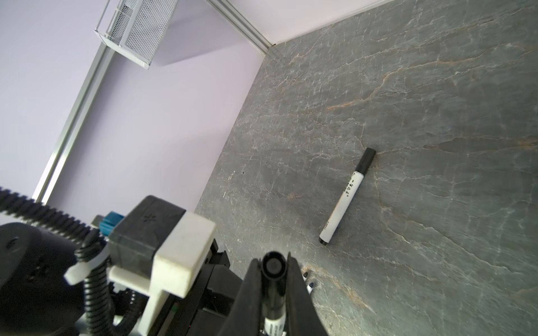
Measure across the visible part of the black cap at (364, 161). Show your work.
Physical size ≈ 3.4 cm
Edge pixels: (359, 172), (372, 149)
Size in pixels = √((372 − 359)² + (172 − 149)²) = 26 px
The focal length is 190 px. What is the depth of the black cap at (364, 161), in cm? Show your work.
Depth = focal length × physical size ÷ size in pixels = 190 × 3.4 ÷ 26 = 24.8 cm
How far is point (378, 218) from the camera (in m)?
0.226
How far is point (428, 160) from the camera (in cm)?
20.8
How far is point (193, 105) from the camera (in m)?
0.630
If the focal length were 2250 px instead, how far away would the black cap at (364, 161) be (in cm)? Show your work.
Depth = focal length × physical size ÷ size in pixels = 2250 × 3.4 ÷ 26 = 294.2 cm
